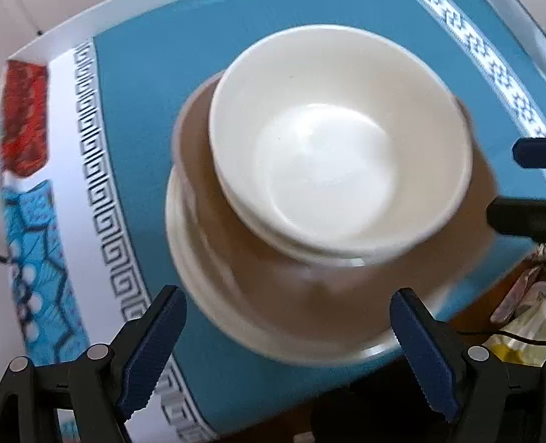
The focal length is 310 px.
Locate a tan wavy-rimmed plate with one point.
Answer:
[274, 283]

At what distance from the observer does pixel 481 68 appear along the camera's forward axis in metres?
0.274

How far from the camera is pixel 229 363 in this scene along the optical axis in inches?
7.43

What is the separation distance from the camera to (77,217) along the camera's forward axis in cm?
21.1

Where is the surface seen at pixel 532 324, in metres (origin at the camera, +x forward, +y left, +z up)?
(0.591, -0.718, -0.296)

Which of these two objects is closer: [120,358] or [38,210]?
[120,358]

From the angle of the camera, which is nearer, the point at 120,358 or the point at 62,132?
the point at 120,358

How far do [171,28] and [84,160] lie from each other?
161 mm

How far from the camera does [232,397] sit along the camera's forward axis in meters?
0.183

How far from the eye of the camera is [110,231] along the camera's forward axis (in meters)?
0.209

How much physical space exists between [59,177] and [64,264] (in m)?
0.077

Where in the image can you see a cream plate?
[184,248]

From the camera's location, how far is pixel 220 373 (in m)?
0.187

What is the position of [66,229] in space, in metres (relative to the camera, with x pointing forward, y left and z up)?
(0.207, 0.167, -0.008)

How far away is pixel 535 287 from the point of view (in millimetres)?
695

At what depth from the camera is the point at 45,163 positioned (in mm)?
221

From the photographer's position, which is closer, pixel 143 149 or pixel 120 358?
pixel 120 358

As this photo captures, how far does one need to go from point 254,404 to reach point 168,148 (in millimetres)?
200

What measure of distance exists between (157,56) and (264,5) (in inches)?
5.01
